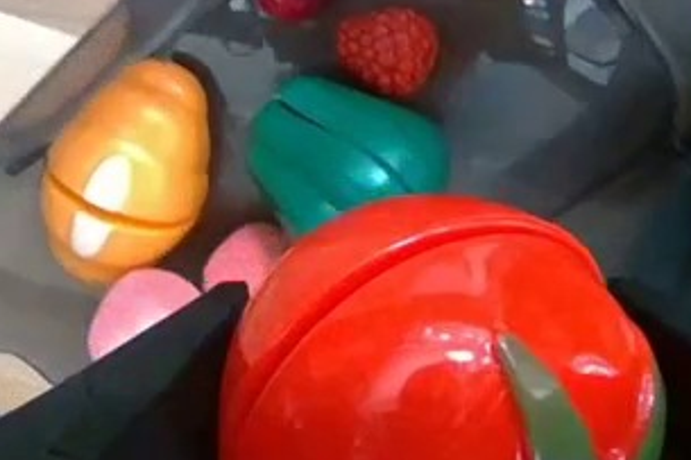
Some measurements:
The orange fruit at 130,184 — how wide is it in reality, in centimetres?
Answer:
Best guess: 4.4 cm.
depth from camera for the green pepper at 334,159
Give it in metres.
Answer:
That's 0.181 m.
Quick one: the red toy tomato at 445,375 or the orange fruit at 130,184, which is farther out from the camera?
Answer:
I think the orange fruit.
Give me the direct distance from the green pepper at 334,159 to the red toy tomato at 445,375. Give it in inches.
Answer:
4.4 in or so.
